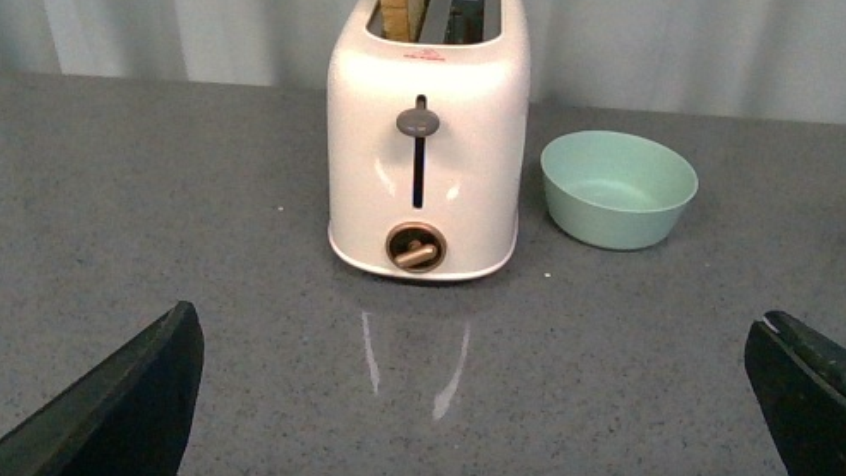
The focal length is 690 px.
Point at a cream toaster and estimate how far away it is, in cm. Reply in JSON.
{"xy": [429, 112], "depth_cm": 38.4}
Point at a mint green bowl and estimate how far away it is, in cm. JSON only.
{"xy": [620, 189], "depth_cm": 58.6}
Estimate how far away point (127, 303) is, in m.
0.459
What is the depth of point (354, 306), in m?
0.460
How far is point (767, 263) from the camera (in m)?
0.513
